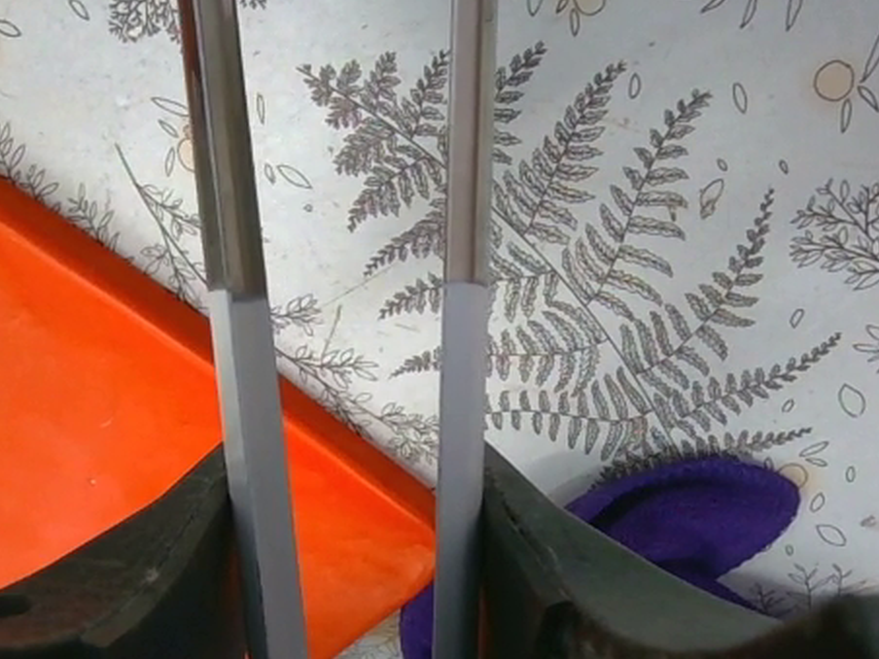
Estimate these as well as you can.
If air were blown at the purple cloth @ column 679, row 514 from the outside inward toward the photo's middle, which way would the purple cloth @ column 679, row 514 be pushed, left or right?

Left.

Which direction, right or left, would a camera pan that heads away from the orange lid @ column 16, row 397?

Right.

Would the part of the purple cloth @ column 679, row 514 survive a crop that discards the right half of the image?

No.

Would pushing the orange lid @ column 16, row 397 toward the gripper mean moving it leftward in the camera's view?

No.

